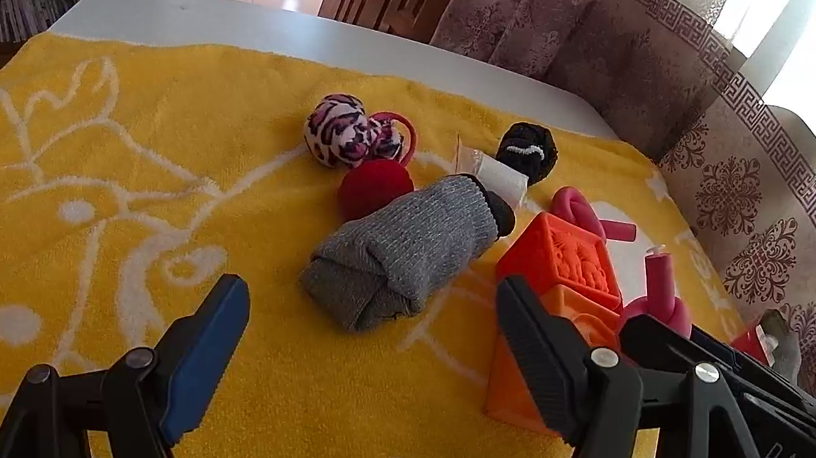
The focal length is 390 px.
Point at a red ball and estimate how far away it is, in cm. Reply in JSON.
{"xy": [374, 182], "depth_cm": 20.9}
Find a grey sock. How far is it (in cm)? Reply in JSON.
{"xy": [378, 270], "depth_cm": 15.1}
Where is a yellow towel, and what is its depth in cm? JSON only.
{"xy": [80, 210], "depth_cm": 15.6}
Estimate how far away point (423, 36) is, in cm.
102.9
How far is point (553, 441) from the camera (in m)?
0.15
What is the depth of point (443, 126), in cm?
34.2
